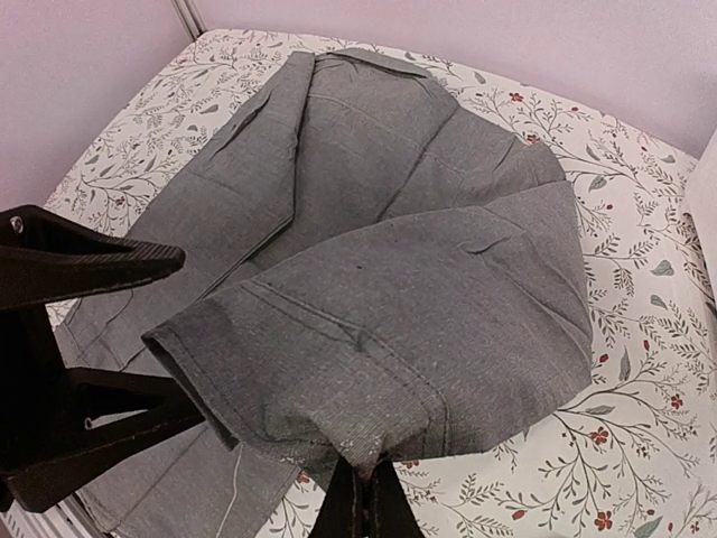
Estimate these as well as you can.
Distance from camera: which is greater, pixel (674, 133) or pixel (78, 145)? pixel (78, 145)
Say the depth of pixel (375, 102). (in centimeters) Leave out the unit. 42.3
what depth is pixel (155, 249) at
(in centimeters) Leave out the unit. 10.0
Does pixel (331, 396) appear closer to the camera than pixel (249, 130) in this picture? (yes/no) Yes.
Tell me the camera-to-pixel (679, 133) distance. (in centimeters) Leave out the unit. 36.1
